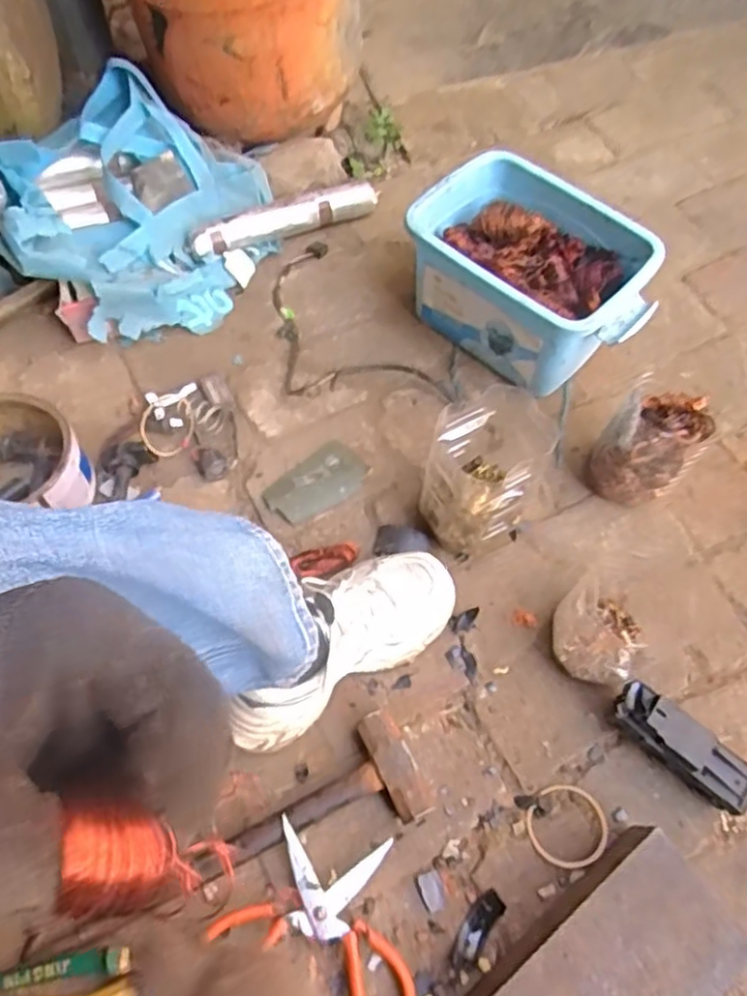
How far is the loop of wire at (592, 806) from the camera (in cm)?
65.4
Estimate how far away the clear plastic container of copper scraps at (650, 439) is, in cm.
77.8
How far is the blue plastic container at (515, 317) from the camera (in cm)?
86.1
